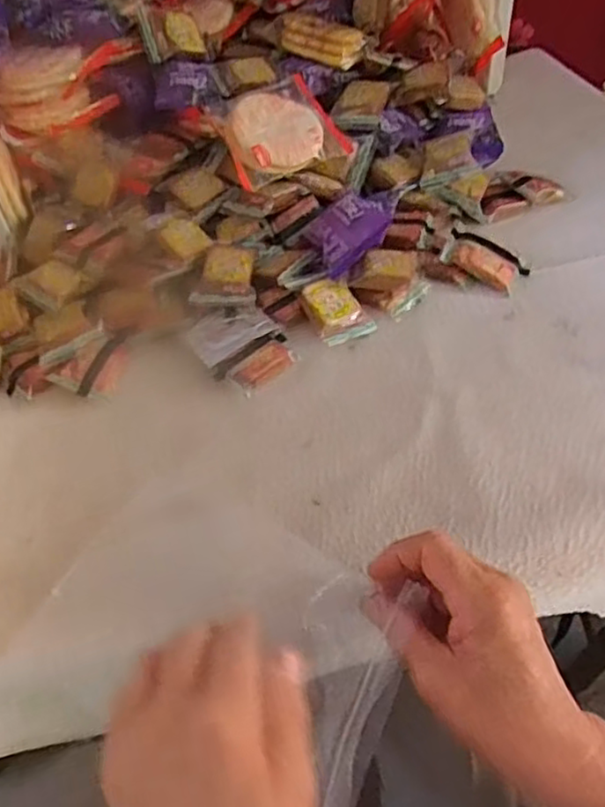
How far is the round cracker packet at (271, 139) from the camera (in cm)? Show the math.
Edge pixels: (238, 181), (352, 141)
True size ~ 10.6 cm
Size in pixels = sqrt((352 - 238)**2 + (181 - 141)**2) = 121 px
Focal length ~ 680 px
Depth = focal length * true size / size in pixels = 680 * 10.6 / 121 = 59.6 cm
